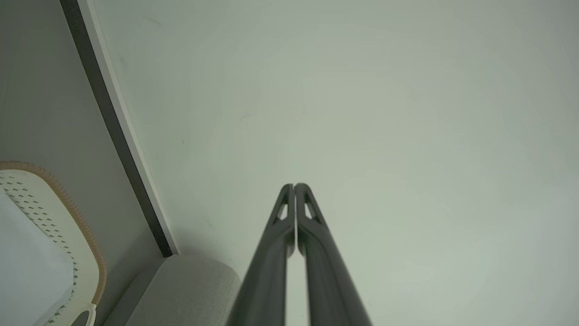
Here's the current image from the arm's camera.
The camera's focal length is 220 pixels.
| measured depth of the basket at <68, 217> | 34.5 centimeters |
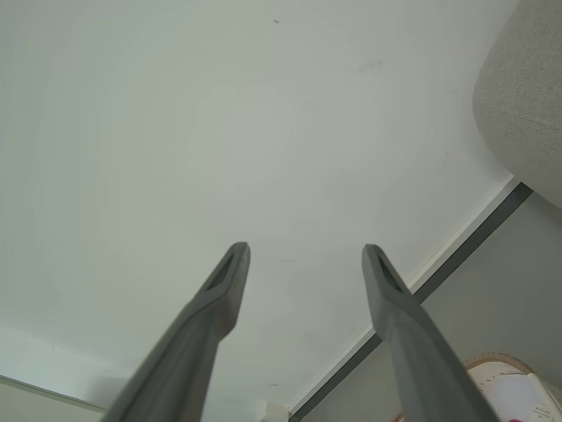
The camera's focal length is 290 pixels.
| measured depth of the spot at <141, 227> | 65.8 centimeters |
